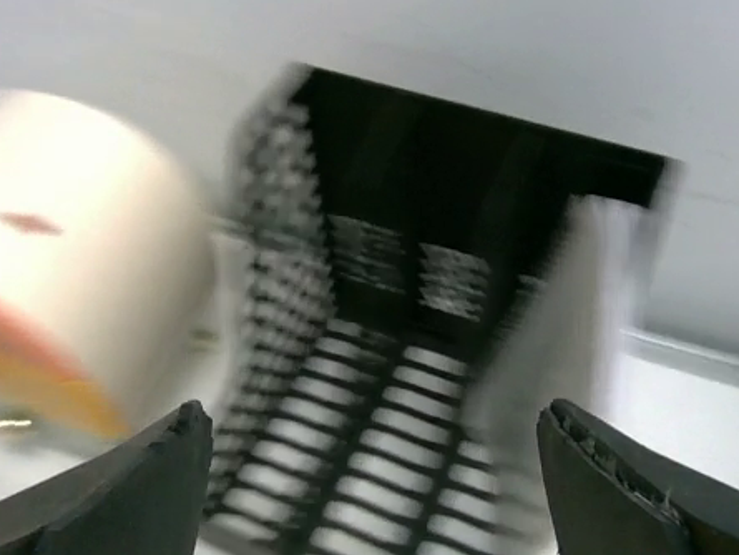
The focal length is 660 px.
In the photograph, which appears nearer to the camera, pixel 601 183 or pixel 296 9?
pixel 601 183

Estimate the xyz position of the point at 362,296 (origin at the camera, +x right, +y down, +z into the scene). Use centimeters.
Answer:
(-0.6, 1.8, 59.6)

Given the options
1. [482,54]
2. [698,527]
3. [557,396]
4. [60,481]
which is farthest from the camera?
[482,54]

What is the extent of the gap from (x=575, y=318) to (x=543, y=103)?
23.1 centimetres

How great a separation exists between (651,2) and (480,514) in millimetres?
395

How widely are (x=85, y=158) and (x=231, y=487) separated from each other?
282 mm

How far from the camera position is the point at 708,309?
2.004ft

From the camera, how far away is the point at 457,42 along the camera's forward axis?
0.51 metres

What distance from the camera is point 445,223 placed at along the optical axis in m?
0.48

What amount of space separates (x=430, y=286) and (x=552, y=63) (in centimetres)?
19.5

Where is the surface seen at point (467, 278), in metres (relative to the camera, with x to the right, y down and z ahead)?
(0.078, 0.001, 0.521)

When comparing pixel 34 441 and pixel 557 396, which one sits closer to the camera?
pixel 557 396

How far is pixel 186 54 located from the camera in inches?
24.66

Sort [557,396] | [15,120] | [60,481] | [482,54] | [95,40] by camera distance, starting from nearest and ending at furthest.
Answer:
1. [60,481]
2. [557,396]
3. [15,120]
4. [482,54]
5. [95,40]

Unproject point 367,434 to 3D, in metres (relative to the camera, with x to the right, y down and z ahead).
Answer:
(-0.001, 0.137, 0.563)

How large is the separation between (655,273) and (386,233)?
272mm

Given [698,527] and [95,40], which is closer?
[698,527]

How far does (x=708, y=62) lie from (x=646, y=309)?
0.864ft

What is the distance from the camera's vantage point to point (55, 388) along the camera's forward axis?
426 mm

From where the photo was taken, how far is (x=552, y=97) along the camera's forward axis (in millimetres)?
517

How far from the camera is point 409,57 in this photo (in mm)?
540

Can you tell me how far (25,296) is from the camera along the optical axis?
39.3 cm

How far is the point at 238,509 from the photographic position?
53.0cm
